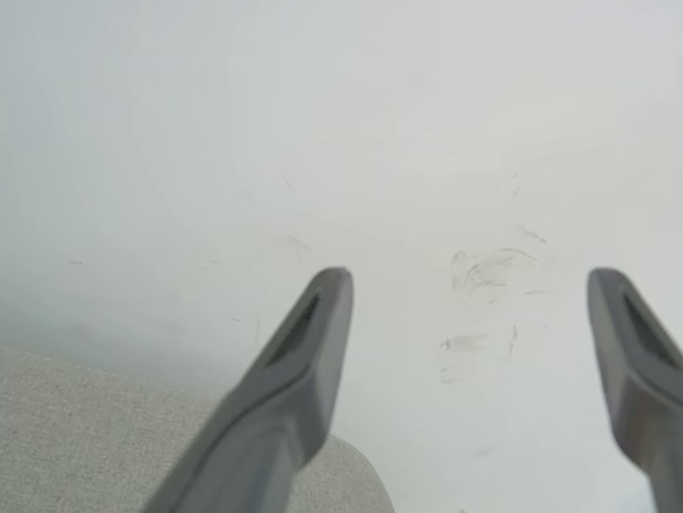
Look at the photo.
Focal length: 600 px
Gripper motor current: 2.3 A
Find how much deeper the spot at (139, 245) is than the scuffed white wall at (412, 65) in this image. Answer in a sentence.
The spot at (139, 245) is farther by 0.071 m.

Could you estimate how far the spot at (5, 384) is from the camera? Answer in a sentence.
The camera is 0.379 m from the spot at (5, 384).

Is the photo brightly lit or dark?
brightly lit

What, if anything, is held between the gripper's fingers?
nothing

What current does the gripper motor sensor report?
2.3 A

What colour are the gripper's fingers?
grey

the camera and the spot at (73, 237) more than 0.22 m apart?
Yep

